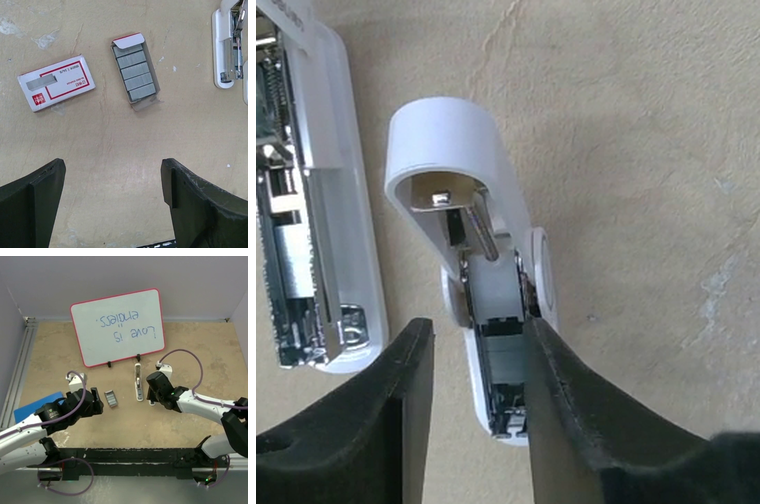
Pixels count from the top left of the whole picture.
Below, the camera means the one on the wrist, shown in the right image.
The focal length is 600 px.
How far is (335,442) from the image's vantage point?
7.2 cm

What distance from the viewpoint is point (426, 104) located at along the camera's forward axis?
0.364 feet

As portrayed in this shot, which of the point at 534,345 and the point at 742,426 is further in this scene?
the point at 742,426

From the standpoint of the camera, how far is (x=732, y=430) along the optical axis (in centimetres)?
17.8

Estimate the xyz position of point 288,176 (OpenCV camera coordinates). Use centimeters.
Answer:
(-5.9, -2.0, 15.8)

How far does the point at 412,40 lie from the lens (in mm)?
175

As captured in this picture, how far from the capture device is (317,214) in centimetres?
16.1

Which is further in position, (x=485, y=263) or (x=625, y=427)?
(x=485, y=263)

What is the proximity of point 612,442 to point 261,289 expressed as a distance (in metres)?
0.154

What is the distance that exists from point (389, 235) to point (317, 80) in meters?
0.050

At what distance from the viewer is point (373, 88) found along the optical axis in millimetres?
179

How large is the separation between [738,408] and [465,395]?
0.082 m

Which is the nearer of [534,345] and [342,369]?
[534,345]

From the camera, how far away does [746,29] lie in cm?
16.3

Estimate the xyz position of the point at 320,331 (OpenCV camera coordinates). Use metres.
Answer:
(-0.051, 0.022, 0.161)

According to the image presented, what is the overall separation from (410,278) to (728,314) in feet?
0.312

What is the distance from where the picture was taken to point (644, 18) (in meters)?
0.166

